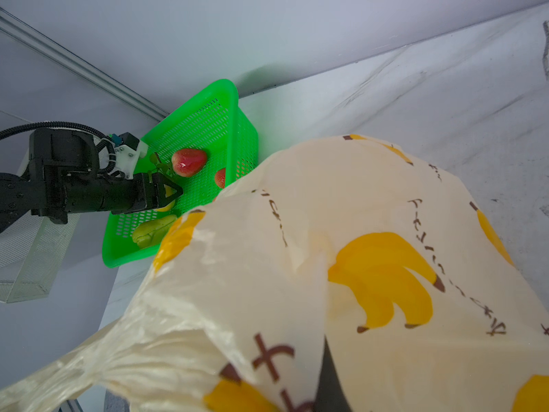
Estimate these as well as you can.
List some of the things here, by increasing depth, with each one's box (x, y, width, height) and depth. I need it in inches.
- red apple: [214, 168, 11, 21]; 16.3 in
- green plastic basket: [102, 80, 156, 187]; 18.0 in
- yellow-green fruit: [132, 215, 45, 34]; 18.5 in
- red apple: [171, 148, 37, 30]; 19.3 in

